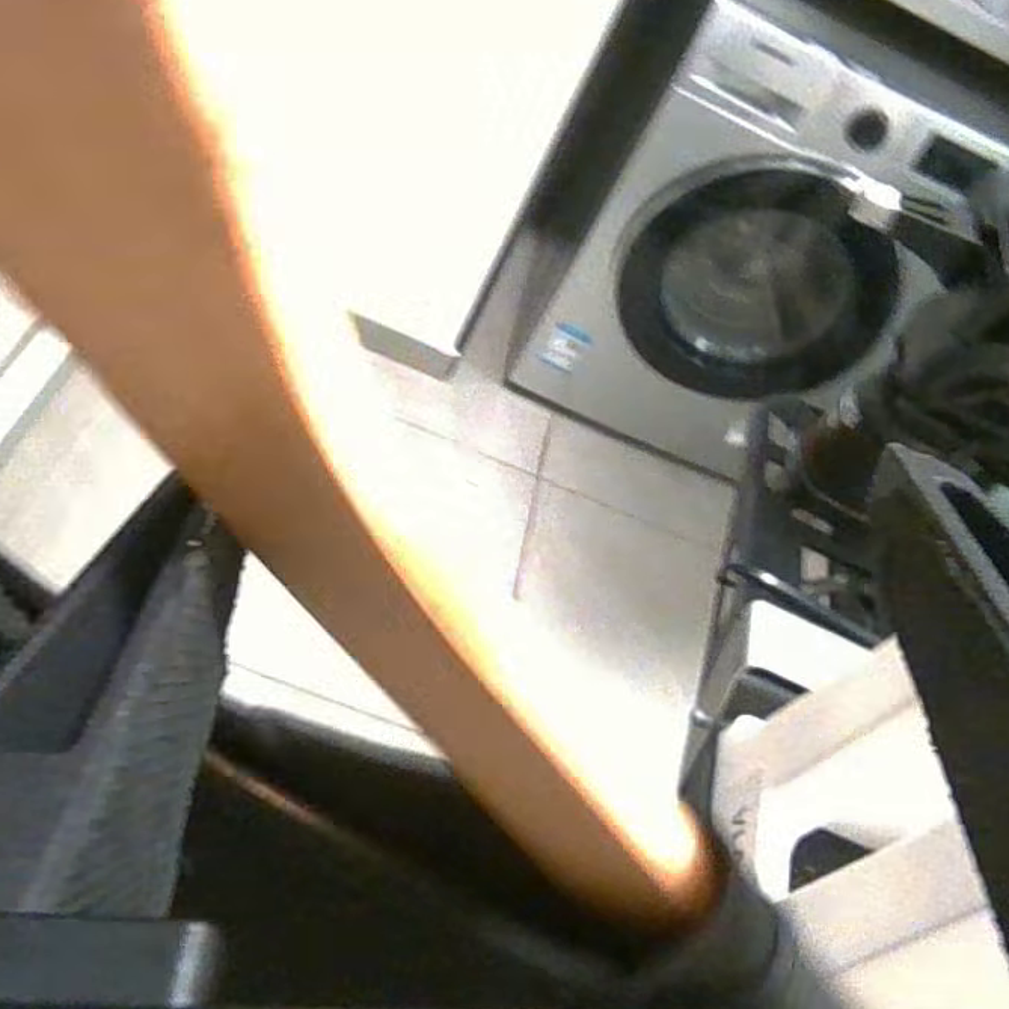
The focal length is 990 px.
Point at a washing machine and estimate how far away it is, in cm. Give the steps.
Location: (736, 293)
Opposite edges: (677, 458), (896, 48)
Apparent size = √((896 - 677)² + (458 - 48)²) = 465 px
Real size ≈ 74.9 cm
Depth = focal length × real size / apparent size = 990 × 74.9 / 465 = 159.5 cm
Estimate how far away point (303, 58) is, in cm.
141.9
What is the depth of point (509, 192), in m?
1.52
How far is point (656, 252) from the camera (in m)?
1.47
